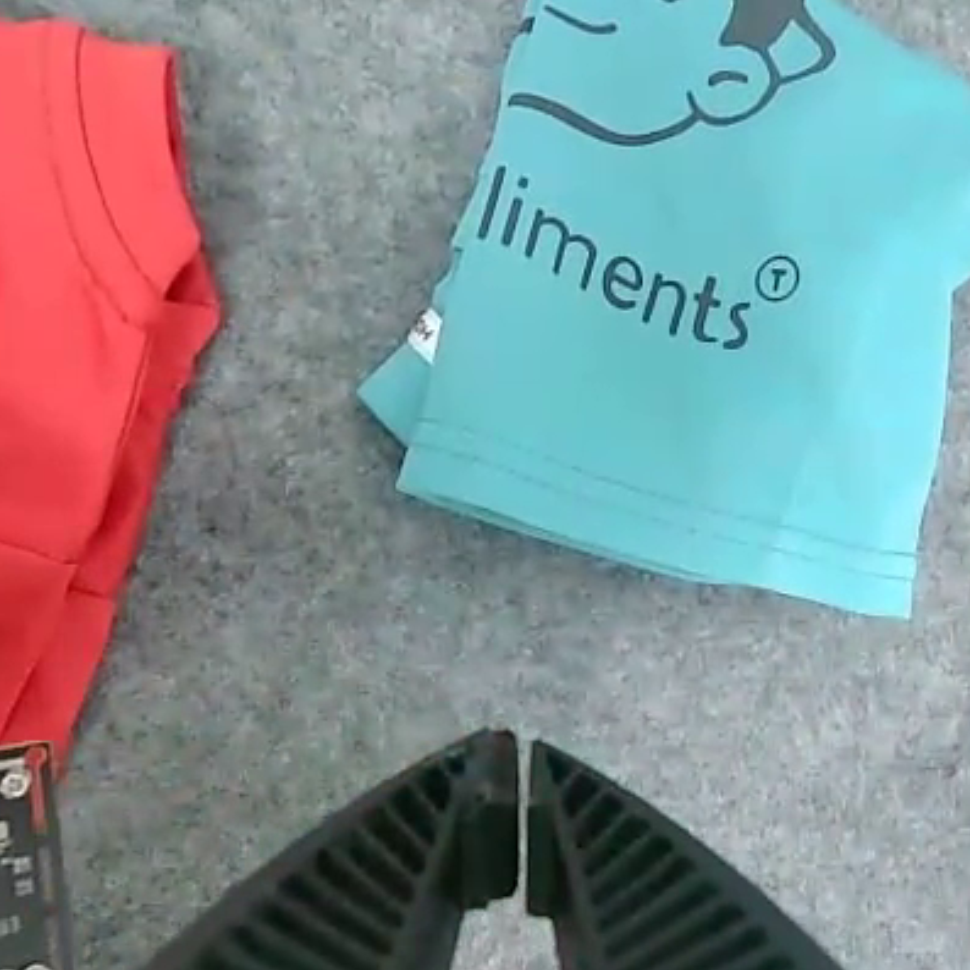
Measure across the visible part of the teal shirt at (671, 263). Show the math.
Actual size ~ 13.0 cm
Opposite edges: (470, 204), (948, 346)
Size in the image = sqrt((948 - 470)**2 + (346 - 204)**2) = 499 px
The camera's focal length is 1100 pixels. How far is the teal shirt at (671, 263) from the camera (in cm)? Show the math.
Distance = focal length * actual size / size in the image = 1100 * 13.0 / 499 = 28.7 cm
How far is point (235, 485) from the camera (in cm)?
27.1
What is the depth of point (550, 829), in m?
0.12
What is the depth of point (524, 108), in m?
0.27
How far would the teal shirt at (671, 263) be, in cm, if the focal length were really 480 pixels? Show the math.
Distance = focal length * actual size / size in the image = 480 * 13.0 / 499 = 12.5 cm
